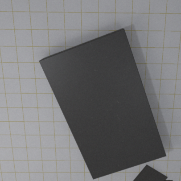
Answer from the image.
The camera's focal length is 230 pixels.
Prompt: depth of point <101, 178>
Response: 472 mm

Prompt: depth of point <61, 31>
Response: 391 mm

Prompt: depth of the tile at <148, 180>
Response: 465 mm

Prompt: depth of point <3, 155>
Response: 467 mm

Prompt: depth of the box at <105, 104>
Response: 392 mm

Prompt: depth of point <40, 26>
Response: 391 mm

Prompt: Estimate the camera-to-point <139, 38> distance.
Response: 387 mm

